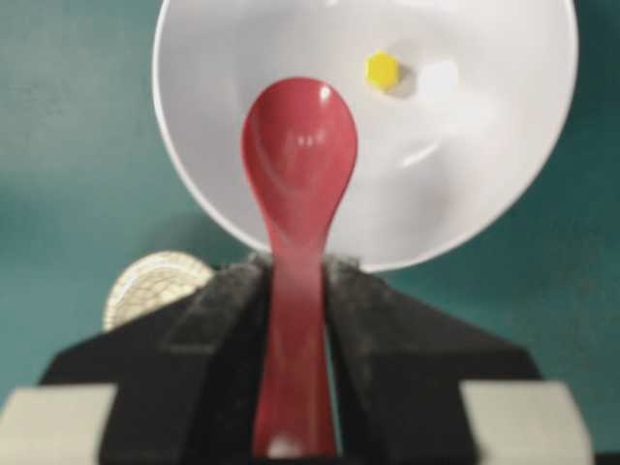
<question>Could you tell me how far apart the block at <383, 70> and the point at <234, 52> really are?</question>
<answer>6.4 cm</answer>
<question>Could you tell me how far apart the point at <238, 150> and the bowl at <484, 155> really are?</question>
<answer>10.0 cm</answer>
<question>Could you tell me how far apart the point at <224, 94> and the point at <406, 385> really are?</question>
<answer>20.9 cm</answer>
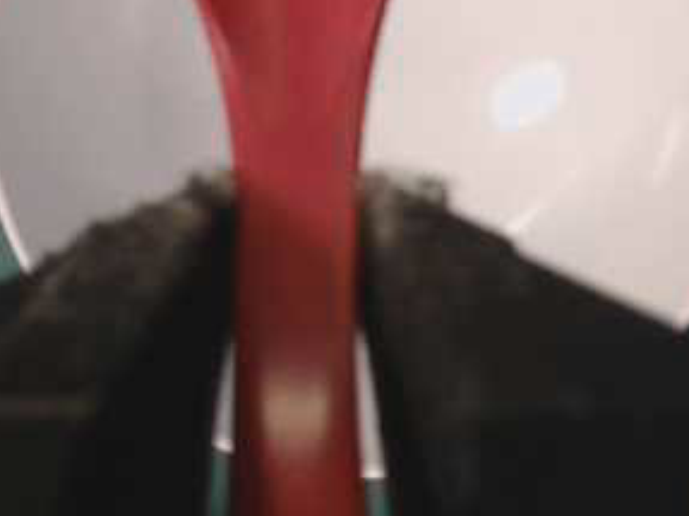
<question>Could you tell me how far apart the bowl at <594, 37> and the point at <668, 222> really are?</question>
<answer>5.1 cm</answer>
<question>Could you tell me how far apart the point at <620, 39> and the point at <586, 169> really are?</question>
<answer>2.9 cm</answer>
<question>Could you tell me how far apart the point at <490, 166> and the point at <265, 104> really are?</question>
<answer>18.9 cm</answer>
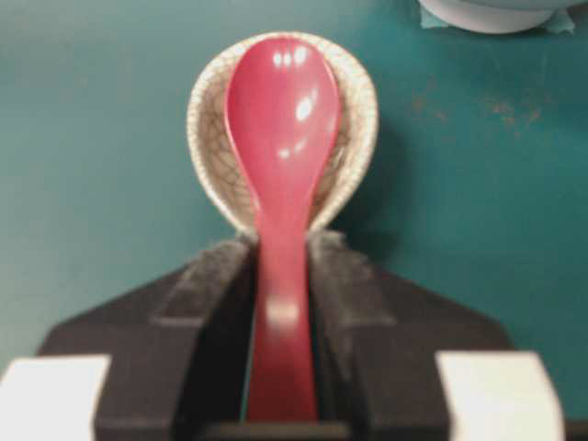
<question>Could you tell me how far apart the dish at <208, 148> and the point at <500, 154> really are?</question>
<answer>10.9 cm</answer>
<question>Could you tell me how far apart the point at <24, 224> and the point at <532, 316> really are?</question>
<answer>17.4 cm</answer>
<question>Could you tell me how far apart the point at <364, 234> and the point at <387, 73> really are?</question>
<answer>8.4 cm</answer>
